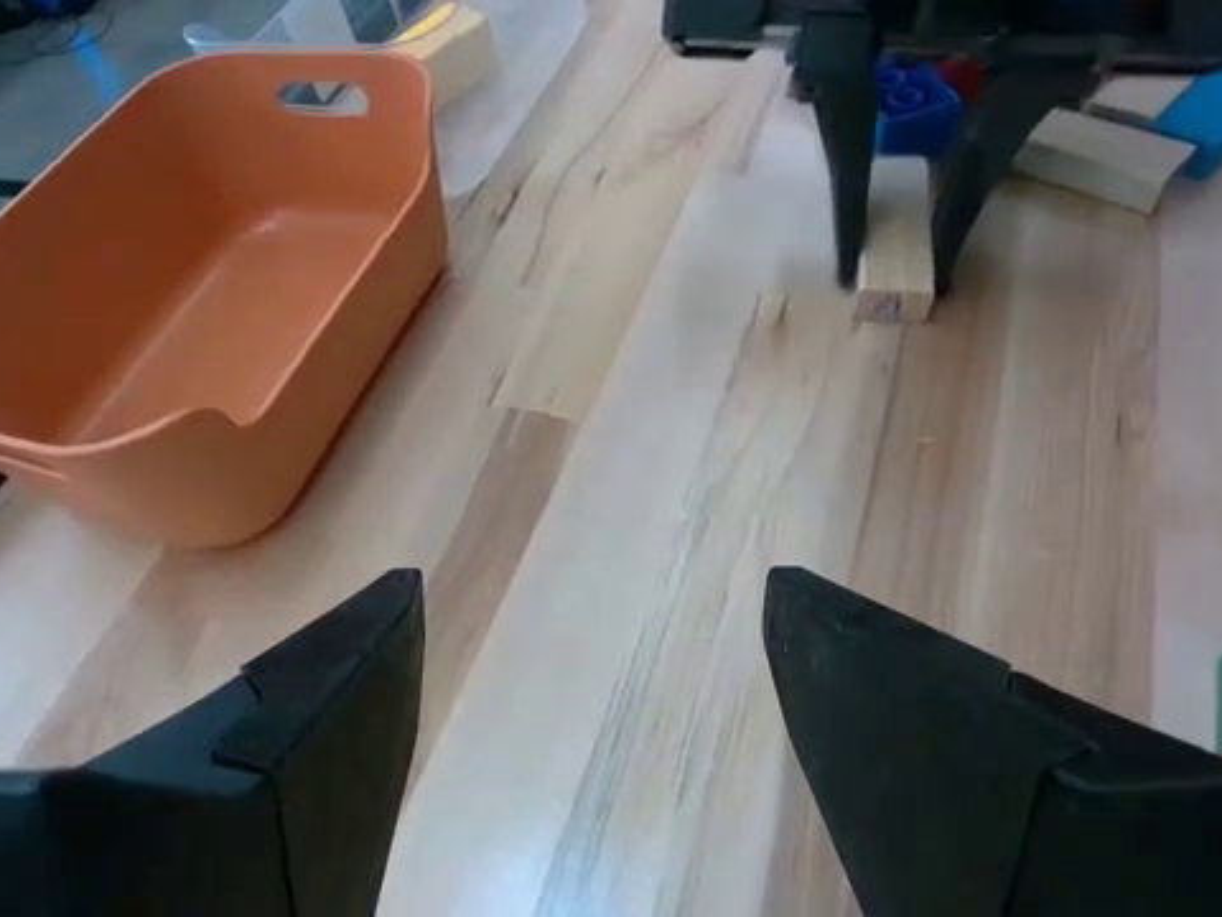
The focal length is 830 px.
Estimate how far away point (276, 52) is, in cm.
34.0
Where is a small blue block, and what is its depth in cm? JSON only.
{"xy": [1213, 115], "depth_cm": 30.5}
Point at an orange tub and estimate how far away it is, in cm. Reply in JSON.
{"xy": [143, 340], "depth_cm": 36.7}
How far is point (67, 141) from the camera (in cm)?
230.5
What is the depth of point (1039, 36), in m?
0.249
